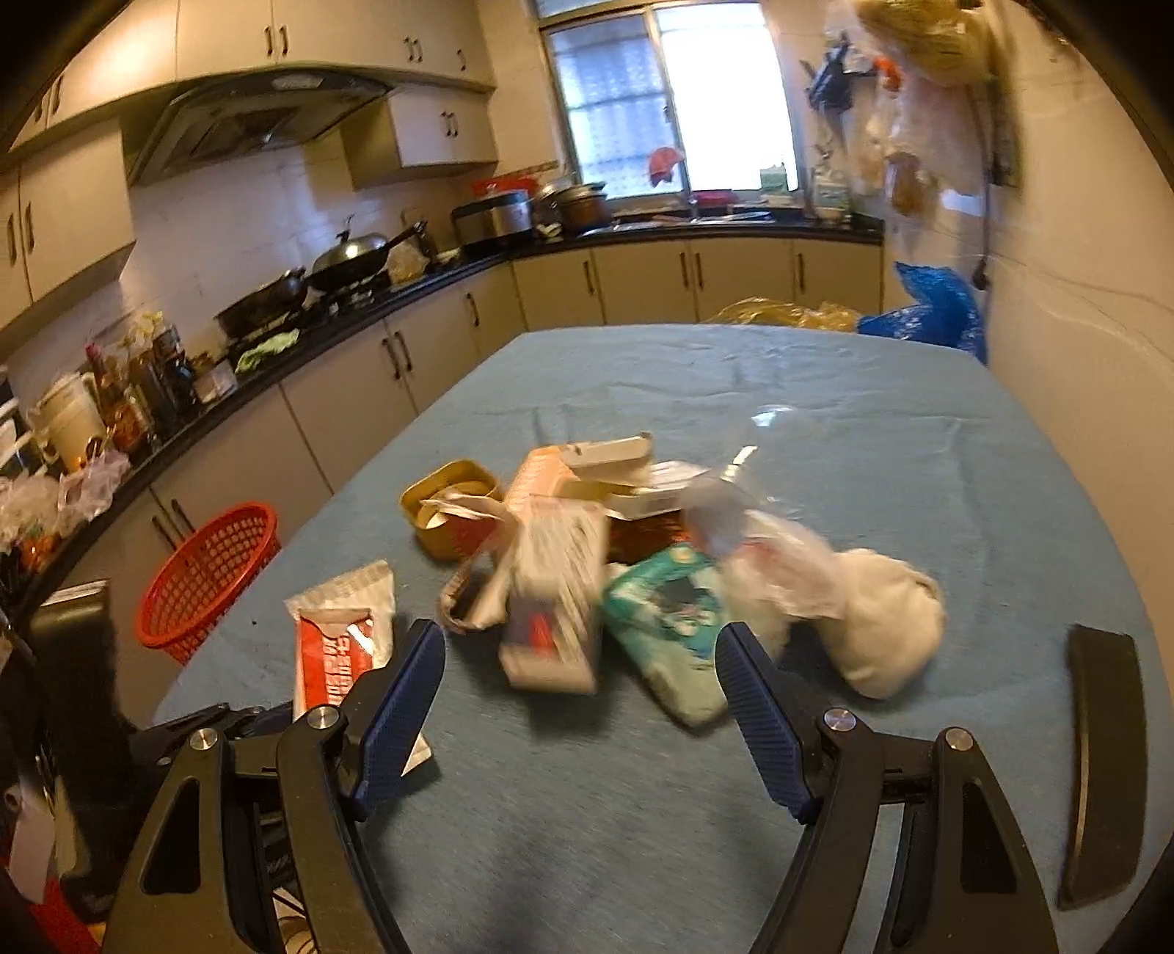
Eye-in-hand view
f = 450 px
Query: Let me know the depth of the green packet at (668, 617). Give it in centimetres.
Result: 18 centimetres
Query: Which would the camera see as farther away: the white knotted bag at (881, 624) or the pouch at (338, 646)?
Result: the pouch
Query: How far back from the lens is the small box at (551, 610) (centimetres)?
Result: 18 centimetres
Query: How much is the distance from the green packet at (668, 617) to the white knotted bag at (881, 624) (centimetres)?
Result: 9 centimetres
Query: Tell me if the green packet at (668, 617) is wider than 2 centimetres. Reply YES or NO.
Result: YES
